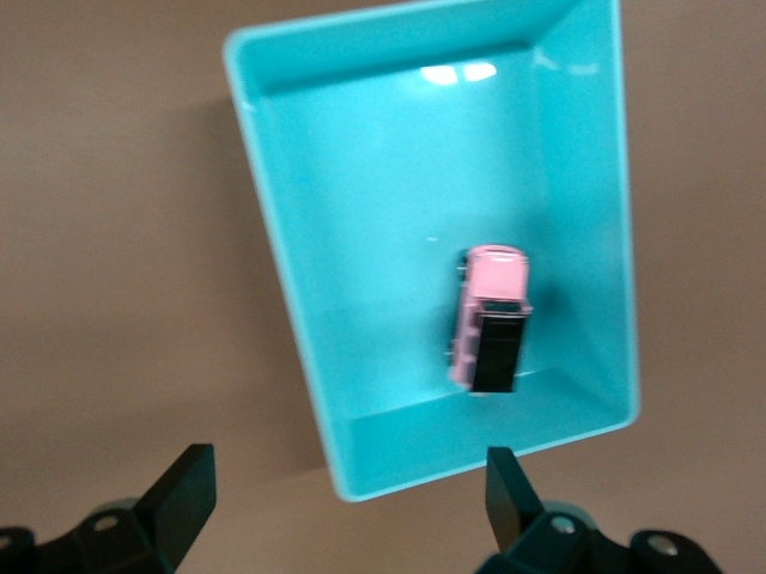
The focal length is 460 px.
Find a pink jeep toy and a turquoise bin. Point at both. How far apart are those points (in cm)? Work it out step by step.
Pink jeep toy: pixel (491, 315), depth: about 37.7 cm
Turquoise bin: pixel (383, 203), depth: about 38.5 cm
Offset across the image: about 12.7 cm
Depth offset = 38.5 - 37.7 = 0.8 cm
Total distance = sqrt(offset across the image^2 + depth offset^2) = sqrt(12.7^2 + 0.8^2) = 12.7 cm
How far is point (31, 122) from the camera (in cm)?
33.3
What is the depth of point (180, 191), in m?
0.361
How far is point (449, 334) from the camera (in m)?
0.422
